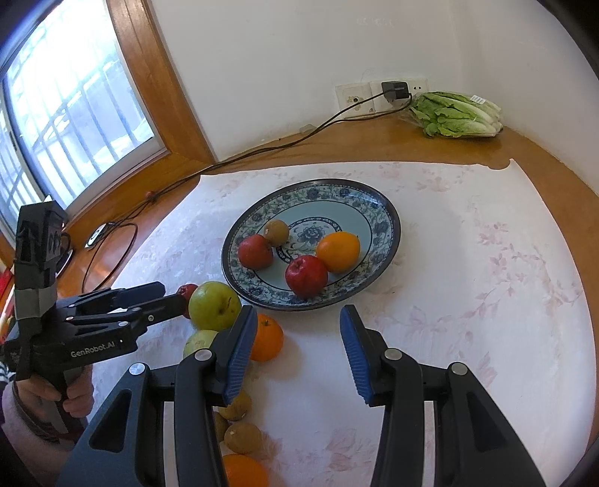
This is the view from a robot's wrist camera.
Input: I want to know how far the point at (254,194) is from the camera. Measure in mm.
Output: Around 333 mm.
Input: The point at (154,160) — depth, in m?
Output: Its depth is about 0.476 m.
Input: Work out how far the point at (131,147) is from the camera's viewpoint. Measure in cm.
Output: Looks like 61.5 cm.
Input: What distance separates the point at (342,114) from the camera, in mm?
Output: I'd estimate 482 mm.
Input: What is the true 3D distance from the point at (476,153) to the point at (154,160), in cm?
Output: I'd say 71.5 cm.
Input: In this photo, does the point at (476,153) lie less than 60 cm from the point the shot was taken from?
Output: yes
